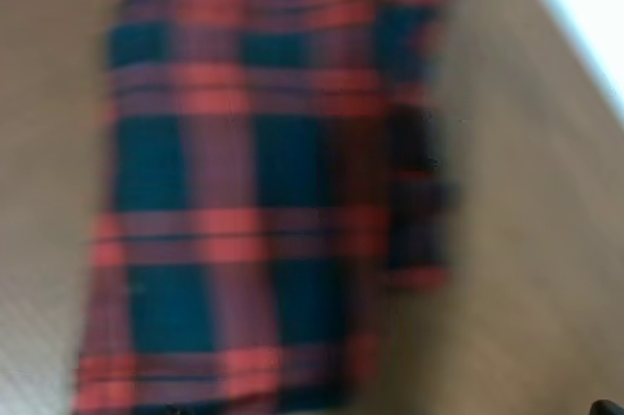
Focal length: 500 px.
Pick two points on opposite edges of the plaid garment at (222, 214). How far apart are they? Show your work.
True span ≈ 22.3 cm
Edge pixels: (101, 214), (437, 214)
Apparent span = 437 - 101 = 336 px
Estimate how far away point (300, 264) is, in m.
0.289
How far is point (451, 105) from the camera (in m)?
0.400
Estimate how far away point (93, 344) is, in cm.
27.7
